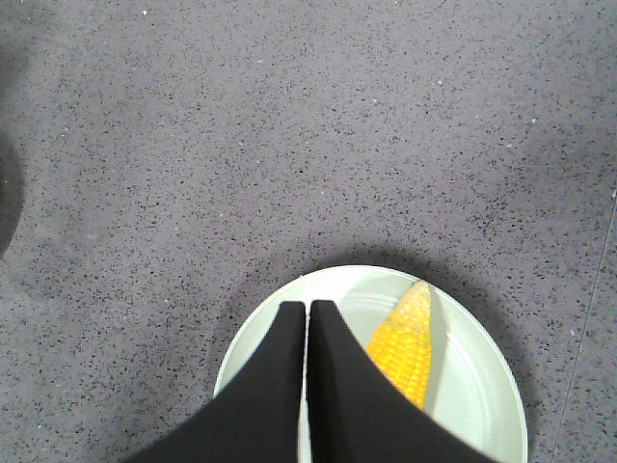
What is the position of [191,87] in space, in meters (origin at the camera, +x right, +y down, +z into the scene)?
(-0.106, -0.118, 0.434)

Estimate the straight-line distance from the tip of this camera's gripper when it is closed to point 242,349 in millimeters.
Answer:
226

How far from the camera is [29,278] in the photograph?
0.411 metres

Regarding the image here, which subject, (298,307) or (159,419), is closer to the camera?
(298,307)

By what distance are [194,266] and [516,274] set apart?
9.43 inches

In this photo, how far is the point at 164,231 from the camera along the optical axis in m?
0.396

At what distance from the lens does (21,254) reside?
0.420 metres

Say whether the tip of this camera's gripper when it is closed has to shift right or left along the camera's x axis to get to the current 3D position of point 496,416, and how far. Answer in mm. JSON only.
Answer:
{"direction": "right", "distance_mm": 115}

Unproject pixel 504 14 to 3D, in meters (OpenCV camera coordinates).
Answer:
(0.159, -0.164, 0.387)

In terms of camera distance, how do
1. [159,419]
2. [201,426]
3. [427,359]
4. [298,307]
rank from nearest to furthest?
[201,426], [298,307], [427,359], [159,419]

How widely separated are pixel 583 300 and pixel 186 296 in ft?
0.930

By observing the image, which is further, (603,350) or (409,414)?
(603,350)

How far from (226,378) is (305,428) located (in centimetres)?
6.4

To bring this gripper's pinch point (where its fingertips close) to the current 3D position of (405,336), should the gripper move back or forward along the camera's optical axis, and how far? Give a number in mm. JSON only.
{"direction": "forward", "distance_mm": 172}

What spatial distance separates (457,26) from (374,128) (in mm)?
111

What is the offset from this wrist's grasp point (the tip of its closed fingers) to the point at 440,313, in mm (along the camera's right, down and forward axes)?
(87, 33, 195)

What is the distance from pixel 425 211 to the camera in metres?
0.354

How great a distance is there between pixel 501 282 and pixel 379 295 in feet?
0.277

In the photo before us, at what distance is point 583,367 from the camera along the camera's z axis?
1.007ft

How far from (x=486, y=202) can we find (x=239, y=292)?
19.6 cm

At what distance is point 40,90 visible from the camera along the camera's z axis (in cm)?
47.1

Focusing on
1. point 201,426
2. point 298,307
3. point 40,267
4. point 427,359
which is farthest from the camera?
point 40,267

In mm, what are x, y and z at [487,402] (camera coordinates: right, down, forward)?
(112, 116, 300)

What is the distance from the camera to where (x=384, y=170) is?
37.0 centimetres

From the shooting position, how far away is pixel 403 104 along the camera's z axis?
1.256 feet

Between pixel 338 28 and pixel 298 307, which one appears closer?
pixel 298 307

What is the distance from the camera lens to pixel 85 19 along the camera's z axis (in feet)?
1.598
